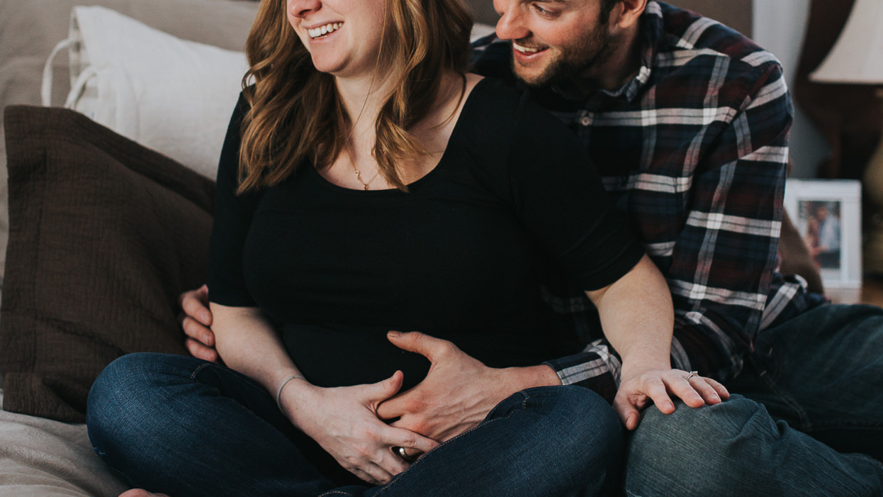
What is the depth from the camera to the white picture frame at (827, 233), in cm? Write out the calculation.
Opposite edges: (825, 179), (826, 287)
Actual size across the line of sight ~ 26.9 cm
Size in pixels = sqrt((826 - 825)**2 + (287 - 179)**2) = 108 px
Focal length ~ 810 px
Depth = focal length * actual size / size in pixels = 810 * 26.9 / 108 = 201.8 cm
